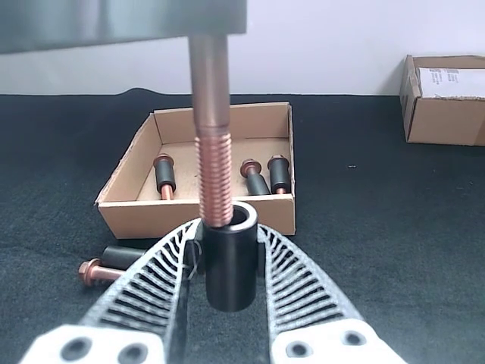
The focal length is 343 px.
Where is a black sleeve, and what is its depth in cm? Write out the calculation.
Position in the image: (229, 265)
Opposite edges: (202, 257), (258, 257)
Apparent span = 258 - 202 = 56 px
True span ≈ 2.0 cm
Distance = focal length * true span / apparent span = 343 * 2.0 / 56 = 12.2 cm
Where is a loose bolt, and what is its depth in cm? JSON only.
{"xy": [94, 270], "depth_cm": 26.4}
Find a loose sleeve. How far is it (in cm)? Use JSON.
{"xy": [122, 256], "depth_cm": 26.4}
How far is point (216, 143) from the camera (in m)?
0.099
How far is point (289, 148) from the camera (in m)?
0.342
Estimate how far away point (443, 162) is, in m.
0.331
